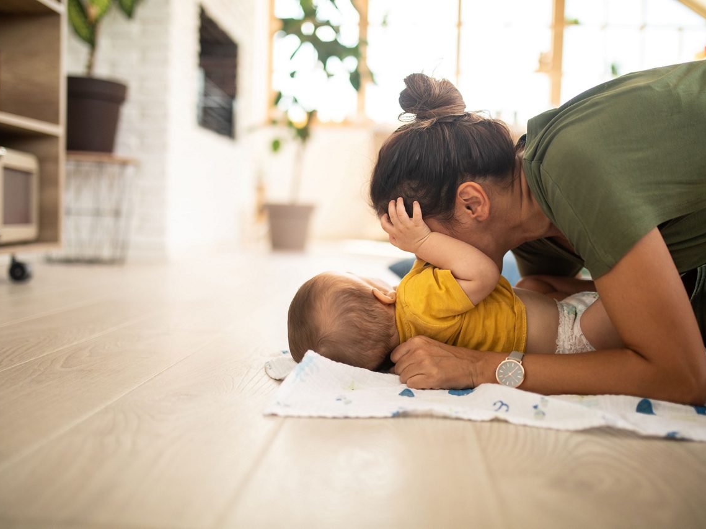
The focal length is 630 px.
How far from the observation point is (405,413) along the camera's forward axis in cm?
92

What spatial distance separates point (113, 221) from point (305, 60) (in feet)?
6.46

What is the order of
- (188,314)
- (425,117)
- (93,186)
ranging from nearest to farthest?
1. (425,117)
2. (188,314)
3. (93,186)

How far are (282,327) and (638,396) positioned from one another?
961 mm

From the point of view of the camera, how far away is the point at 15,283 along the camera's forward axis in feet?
8.15

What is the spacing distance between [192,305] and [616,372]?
1.44 meters

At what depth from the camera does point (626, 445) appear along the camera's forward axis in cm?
82

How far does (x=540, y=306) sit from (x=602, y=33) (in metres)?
6.97

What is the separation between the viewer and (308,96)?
4.99 metres

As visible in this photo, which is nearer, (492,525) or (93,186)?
(492,525)

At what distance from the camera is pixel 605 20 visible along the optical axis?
23.4ft

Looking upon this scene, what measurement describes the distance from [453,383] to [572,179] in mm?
380

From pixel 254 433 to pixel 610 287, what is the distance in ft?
1.76

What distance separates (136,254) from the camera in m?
3.81

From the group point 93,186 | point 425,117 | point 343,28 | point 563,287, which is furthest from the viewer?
point 343,28

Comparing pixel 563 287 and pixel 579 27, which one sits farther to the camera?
pixel 579 27

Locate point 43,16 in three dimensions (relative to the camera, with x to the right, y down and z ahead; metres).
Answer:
(-1.25, -1.00, 2.54)

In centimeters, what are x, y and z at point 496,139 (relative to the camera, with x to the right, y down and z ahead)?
(25, -22, 111)

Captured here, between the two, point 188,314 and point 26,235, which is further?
point 26,235

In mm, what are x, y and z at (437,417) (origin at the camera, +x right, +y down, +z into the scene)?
(122, 222, 911)

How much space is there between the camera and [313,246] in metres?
5.78

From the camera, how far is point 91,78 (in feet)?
10.7

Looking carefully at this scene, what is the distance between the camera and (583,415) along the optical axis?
2.87ft
